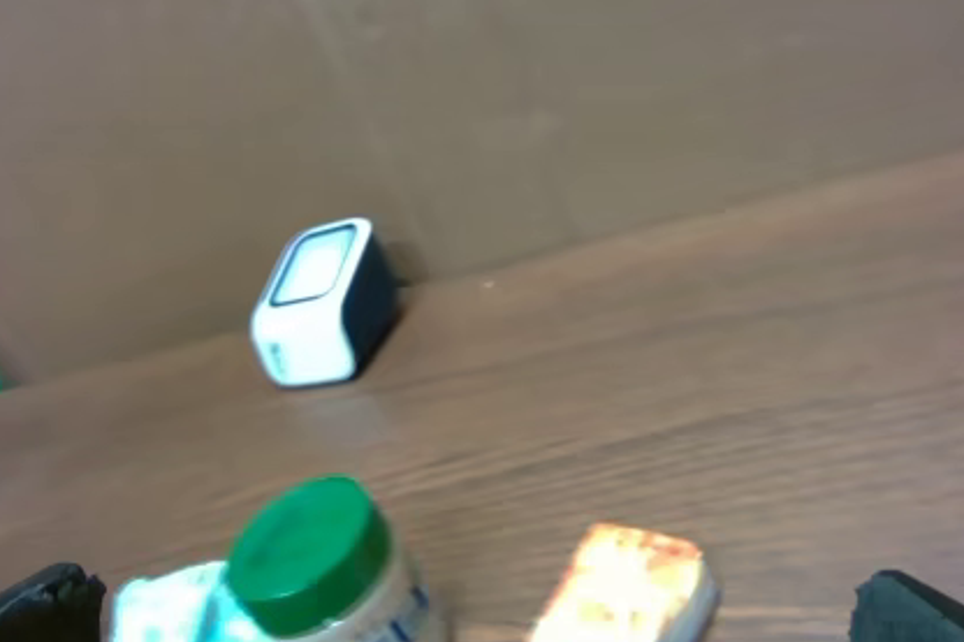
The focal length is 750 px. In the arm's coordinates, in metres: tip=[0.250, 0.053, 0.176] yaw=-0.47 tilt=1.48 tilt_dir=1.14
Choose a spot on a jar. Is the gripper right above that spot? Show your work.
Jar: at (320, 573)
Spot straight below the gripper: below the image
Gap right in the image ≈ -0.113 m
Gap up in the image ≈ 0.130 m
Image right, in the arm's axes = (cos(yaw), sin(yaw)) = (cos(-0.47), sin(-0.47)) = (0.892, -0.453)
Image up, in the arm's axes = (-sin(yaw), cos(yaw)) = (0.453, 0.892)
Move = gap right × image right + gap up × image up = -0.113 × (0.892, -0.453) + 0.130 × (0.453, 0.892) = (-0.042, 0.167) m
Goal = tip + move = (0.250, 0.053) + (-0.042, 0.167) = (0.208, 0.220) m
Distance to move = √((-0.042)² + 0.167²) = 0.172 m
Lined up (within 0.02 m)? 0.172 ≥ 0.02, so no
